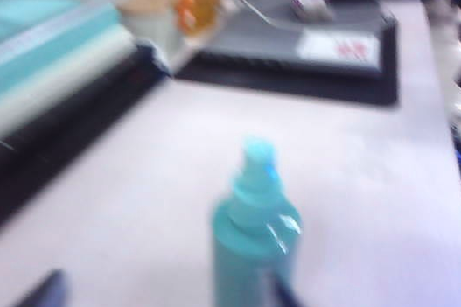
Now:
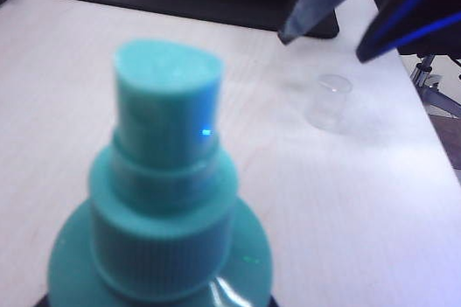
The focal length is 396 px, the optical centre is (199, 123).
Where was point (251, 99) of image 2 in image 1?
[322, 151]
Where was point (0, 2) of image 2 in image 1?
[159, 89]
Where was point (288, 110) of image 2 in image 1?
[349, 159]
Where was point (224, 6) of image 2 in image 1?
[308, 85]
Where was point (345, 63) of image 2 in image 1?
[399, 126]
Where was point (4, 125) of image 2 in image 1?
[170, 164]
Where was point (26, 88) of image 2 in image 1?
[180, 143]
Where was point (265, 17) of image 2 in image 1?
[339, 92]
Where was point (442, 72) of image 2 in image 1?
out of view
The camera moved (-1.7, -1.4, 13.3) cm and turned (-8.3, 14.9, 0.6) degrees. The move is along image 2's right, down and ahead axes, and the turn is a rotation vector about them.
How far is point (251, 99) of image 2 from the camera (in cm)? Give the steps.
Same point in image 1: (322, 151)
Lens distortion: small
Corrected for the turn = (322, 151) rotated by (8.3, -14.9, -0.6) degrees = (215, 93)
Parallax in x = 215 - 251 = -36 px
Pixels from centre = 215 - 199 = 16 px
Depth = (focal length × move right - pixels from centre × move ahead) / parallax = (396 × (-1.7) - 16 × 13.3) / (-36) = (-673.2 - 212.8) / (-36) = -886 / (-36) = 24.6 cm
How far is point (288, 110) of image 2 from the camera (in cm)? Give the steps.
Same point in image 1: (349, 159)
Lens distortion: small
Corrected for the turn = (349, 159) rotated by (8.3, -14.9, -0.6) degrees = (239, 100)
Parallax in x = 239 - 288 = -49 px
Pixels from centre = 239 - 199 = 40 px
Depth = (focal length × move right - pixels from centre × move ahead) / parallax = (396 × (-1.7) - 40 × 13.3) / (-49) = (-673.2 - 532) / (-49) = -1205.2 / (-49) = 24.6 cm
